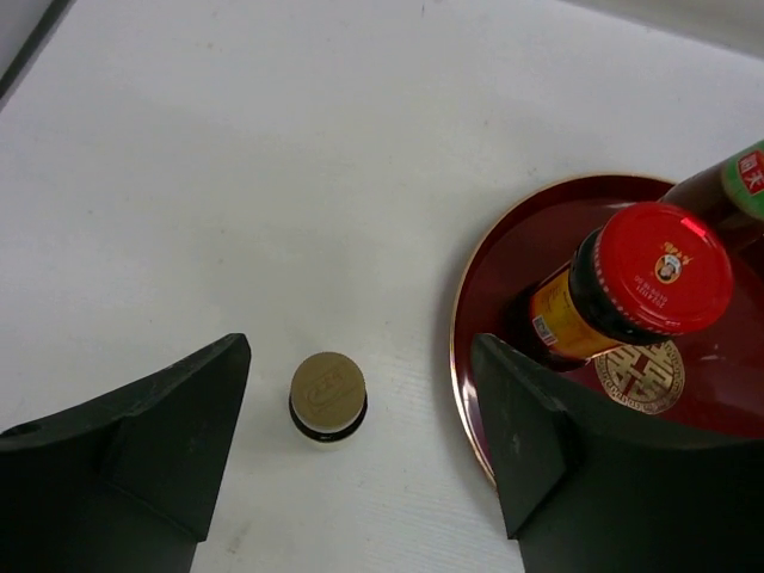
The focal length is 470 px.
> Relative to the hand, does the red tray at pixel (484, 287) fall on the left or right?
Options: right | left
right
> how far ahead along the gripper direction is the red tray at pixel (484, 287)
Options: 3.5 inches | 5.7 inches | 9.3 inches
5.7 inches
